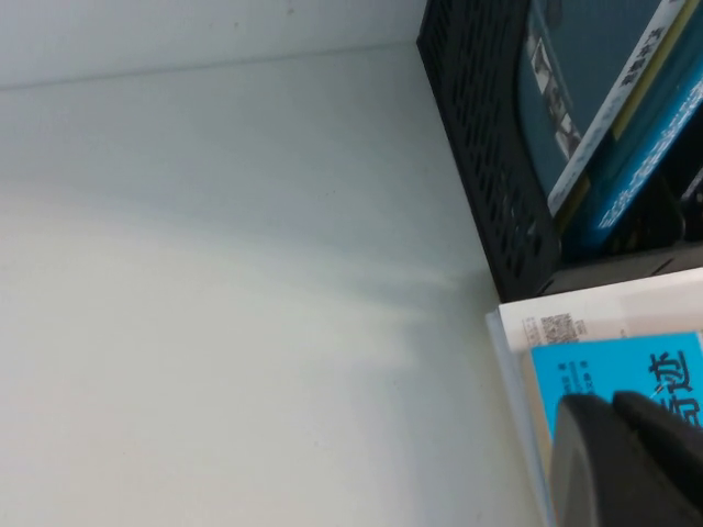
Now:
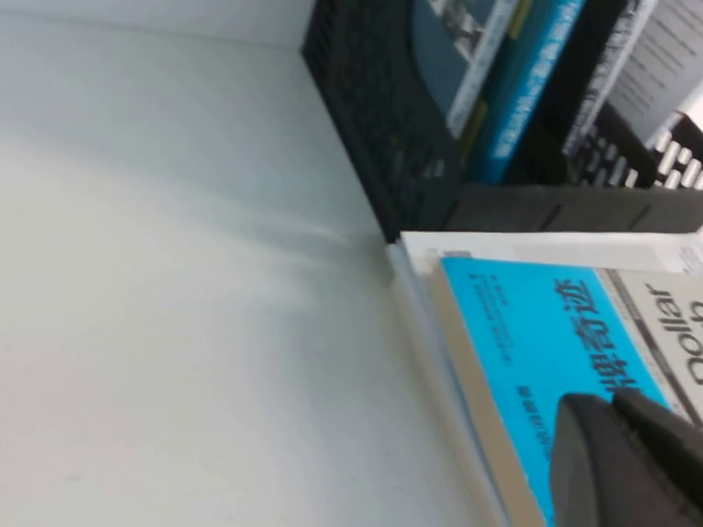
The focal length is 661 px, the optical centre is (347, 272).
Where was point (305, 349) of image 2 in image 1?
[409, 409]
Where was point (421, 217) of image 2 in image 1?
[523, 275]
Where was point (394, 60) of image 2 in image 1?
[500, 109]
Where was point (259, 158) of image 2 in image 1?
[371, 194]
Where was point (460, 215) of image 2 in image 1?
[560, 285]
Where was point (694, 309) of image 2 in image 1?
out of view
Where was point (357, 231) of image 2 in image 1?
[465, 268]
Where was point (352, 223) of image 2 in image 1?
[460, 260]
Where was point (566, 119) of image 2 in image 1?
[687, 171]
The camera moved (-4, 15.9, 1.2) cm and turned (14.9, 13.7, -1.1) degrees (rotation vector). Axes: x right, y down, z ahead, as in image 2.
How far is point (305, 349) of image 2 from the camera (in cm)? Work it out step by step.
Same point in image 1: (409, 409)
Lens distortion: small
With the camera's turn undone = (409, 409) rotated by (-14.9, -13.7, 1.1) degrees = (243, 605)
Parallax in y = 605 - 349 = 256 px
Pixels from centre = 605 - 272 = 333 px
Depth = (focal length · move down - pixels from centre · move ahead) / parallax = (661 · 15.9 - 333 · 1.2) / 256 = (10509.9 - 399.6) / 256 = 10110.3 / 256 = 39.5 cm
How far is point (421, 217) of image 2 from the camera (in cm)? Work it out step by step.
Same point in image 1: (523, 275)
Lens distortion: small
With the camera's turn undone = (523, 275) rotated by (-14.9, -13.7, 1.1) degrees = (362, 451)
Parallax in y = 451 - 217 = 234 px
Pixels from centre = 451 - 272 = 179 px
Depth = (focal length · move down - pixels from centre · move ahead) / parallax = (661 · 15.9 - 179 · 1.2) / 234 = (10509.9 - 214.8) / 234 = 10295.1 / 234 = 44.0 cm
